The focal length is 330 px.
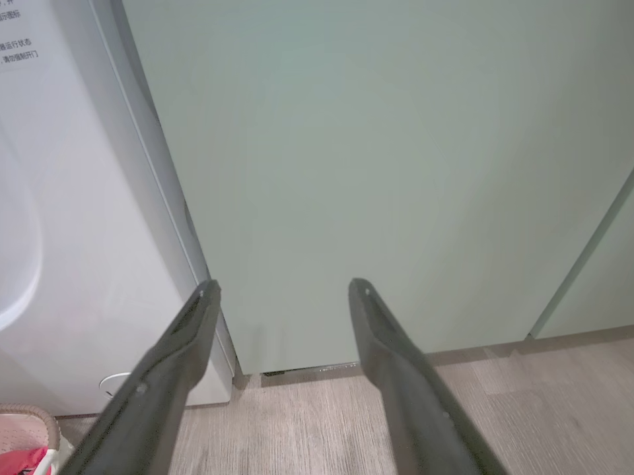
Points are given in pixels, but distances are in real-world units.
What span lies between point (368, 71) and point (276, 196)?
0.12m

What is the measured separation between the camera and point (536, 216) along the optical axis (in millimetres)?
353

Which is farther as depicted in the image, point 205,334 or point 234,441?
point 234,441

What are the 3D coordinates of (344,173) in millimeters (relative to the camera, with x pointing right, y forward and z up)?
(23, 285, 54)

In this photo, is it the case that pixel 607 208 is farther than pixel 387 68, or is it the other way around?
pixel 607 208

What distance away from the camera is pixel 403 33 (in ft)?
0.76

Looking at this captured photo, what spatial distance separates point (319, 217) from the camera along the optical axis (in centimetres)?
30.7

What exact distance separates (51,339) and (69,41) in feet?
1.06

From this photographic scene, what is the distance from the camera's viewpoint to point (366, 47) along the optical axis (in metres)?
0.23

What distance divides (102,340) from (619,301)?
0.69 metres

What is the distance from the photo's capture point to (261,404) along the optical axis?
0.51 metres

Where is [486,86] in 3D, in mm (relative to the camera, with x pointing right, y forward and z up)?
(126, 262, 113)

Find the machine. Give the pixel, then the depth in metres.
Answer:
(57,198), 0.238 metres

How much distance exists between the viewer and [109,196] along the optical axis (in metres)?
0.24

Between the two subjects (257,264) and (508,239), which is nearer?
(257,264)

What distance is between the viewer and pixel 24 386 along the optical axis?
38.7 cm

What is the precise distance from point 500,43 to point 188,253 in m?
0.30

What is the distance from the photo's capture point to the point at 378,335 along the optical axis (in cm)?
8.4
